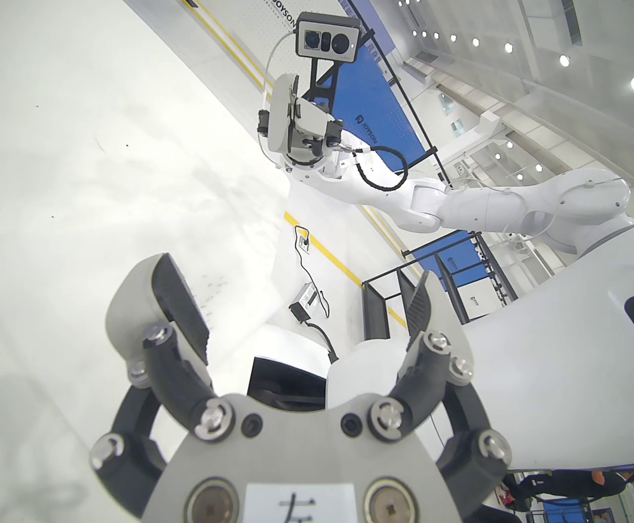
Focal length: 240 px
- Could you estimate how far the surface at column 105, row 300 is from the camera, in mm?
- Around 222 mm.
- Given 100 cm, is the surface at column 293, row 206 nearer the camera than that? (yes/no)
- no
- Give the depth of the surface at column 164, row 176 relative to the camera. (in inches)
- About 13.2 in from the camera.
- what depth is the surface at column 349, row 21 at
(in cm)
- I'd estimate 22.5 cm.
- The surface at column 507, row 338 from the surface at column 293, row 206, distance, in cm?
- That's roughly 186.8 cm.
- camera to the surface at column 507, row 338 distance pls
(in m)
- 0.321 m from the camera.
